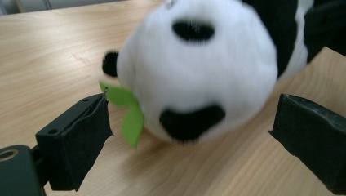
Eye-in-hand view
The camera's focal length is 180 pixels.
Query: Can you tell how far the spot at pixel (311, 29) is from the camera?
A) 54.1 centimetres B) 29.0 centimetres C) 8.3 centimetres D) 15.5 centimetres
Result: D)
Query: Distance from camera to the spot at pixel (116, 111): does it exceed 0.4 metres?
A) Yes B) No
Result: B)
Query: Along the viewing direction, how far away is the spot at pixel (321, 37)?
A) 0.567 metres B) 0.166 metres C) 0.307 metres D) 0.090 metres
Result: B)
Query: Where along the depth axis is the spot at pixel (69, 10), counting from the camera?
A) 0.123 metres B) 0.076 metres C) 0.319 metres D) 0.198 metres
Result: C)
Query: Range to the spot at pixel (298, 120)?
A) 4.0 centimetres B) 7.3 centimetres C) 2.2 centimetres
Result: B)
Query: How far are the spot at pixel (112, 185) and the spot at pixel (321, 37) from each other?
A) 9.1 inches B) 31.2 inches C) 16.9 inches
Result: A)
